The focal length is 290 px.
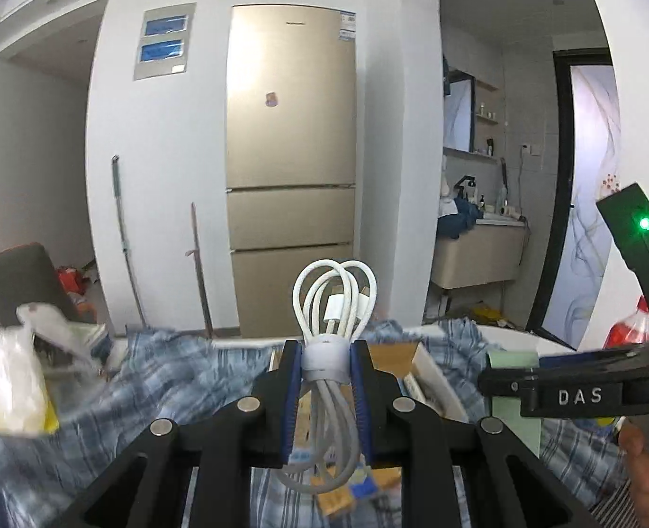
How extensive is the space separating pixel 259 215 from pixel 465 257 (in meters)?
1.149

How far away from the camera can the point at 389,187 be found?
143.7cm

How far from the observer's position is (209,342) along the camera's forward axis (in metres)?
0.505

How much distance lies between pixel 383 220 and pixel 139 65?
67.18 inches

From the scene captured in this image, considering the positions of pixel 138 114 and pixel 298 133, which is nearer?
pixel 298 133

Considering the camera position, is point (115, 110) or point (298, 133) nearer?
point (298, 133)

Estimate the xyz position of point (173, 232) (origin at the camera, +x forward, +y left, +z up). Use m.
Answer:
(1.511, 0.866, 0.183)

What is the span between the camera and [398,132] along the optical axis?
1.282 m

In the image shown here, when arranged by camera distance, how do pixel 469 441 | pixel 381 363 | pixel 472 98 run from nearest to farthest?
pixel 469 441 → pixel 381 363 → pixel 472 98

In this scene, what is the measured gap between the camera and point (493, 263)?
63.49 inches

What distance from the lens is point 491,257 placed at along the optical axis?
5.210 feet

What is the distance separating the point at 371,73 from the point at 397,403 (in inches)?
71.45

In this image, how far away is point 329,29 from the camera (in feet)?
3.043

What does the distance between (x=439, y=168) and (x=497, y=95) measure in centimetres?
120.5

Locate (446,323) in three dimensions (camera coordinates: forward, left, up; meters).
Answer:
(0.588, -0.268, -0.128)

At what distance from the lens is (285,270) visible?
122.4cm

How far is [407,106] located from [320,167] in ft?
1.810

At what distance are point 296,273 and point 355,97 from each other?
0.787 metres

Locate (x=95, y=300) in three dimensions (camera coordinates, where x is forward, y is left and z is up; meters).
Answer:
(2.070, 2.117, -0.315)

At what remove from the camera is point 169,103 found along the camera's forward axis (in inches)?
49.96

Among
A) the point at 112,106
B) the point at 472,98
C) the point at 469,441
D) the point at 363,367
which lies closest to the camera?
the point at 469,441

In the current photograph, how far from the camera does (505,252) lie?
160.7 cm

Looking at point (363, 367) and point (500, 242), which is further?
point (500, 242)
